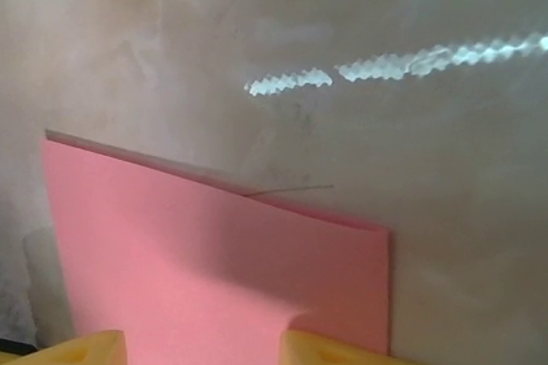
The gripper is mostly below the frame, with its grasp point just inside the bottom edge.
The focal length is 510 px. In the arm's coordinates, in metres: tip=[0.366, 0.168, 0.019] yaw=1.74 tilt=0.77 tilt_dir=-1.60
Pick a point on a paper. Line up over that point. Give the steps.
Paper: pixel (201, 260)
Going straight down, the gripper lands at: (236, 332)
Gap right in the picture ≈ -0.009 m
Gap up in the picture ≈ 0.013 m
Picture right, in the arm's axes = (cos(yaw), sin(yaw)) = (cos(1.74), sin(1.74)) = (-0.168, 0.986)
Picture up, in the arm's axes = (-sin(yaw), cos(yaw)) = (-0.986, -0.168)
Move = gap right · picture right + gap up · picture up = -0.009 · (-0.168, 0.986) + 0.013 · (-0.986, -0.168) = (-0.011, -0.011) m
Target = tip + move = (0.366, 0.168) + (-0.011, -0.011) = (0.355, 0.157) m
Distance to move = √((-0.011)² + (-0.011)²) = 0.016 m
Lined up before moving (within 0.02 m)? 0.016 < 0.02, so yes
